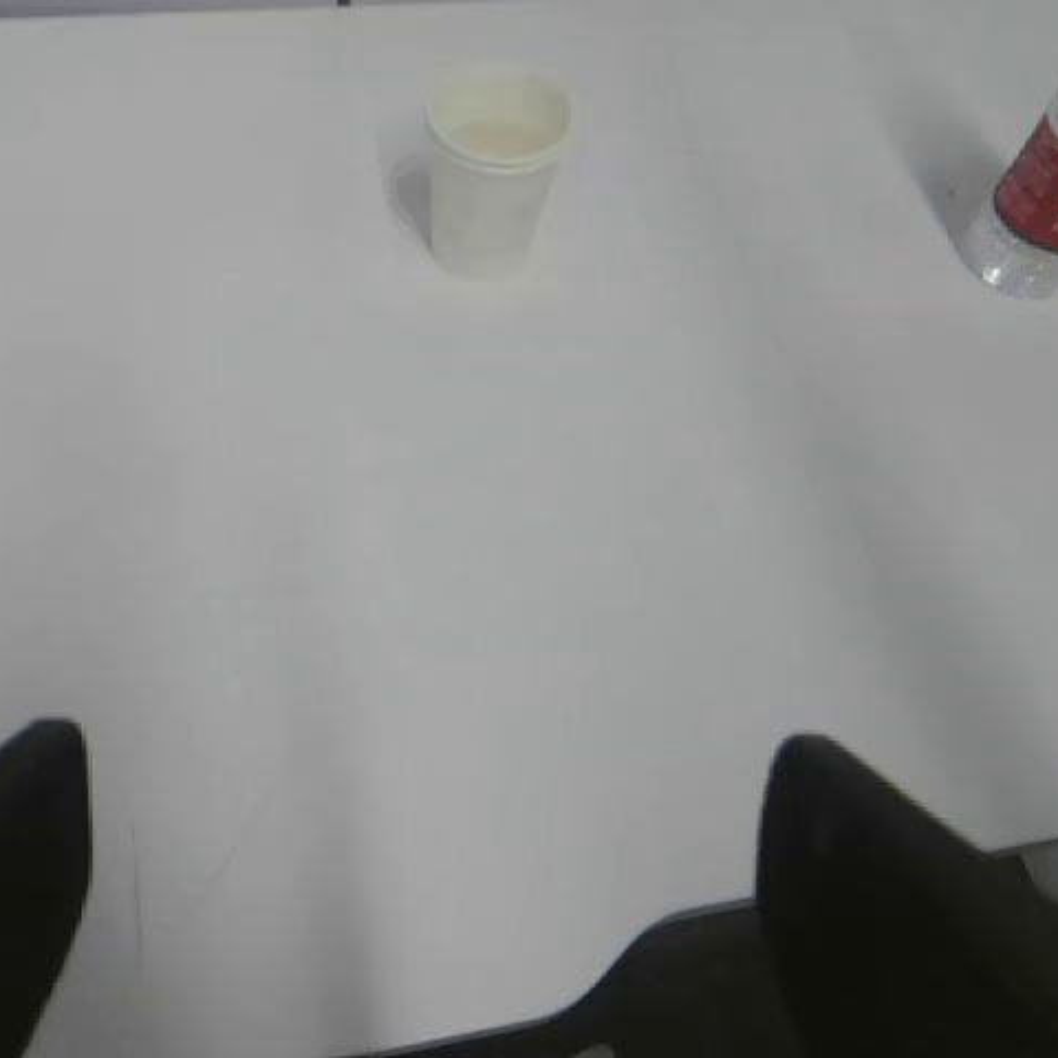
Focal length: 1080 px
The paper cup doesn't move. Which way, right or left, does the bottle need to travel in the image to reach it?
left
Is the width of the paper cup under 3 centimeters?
no
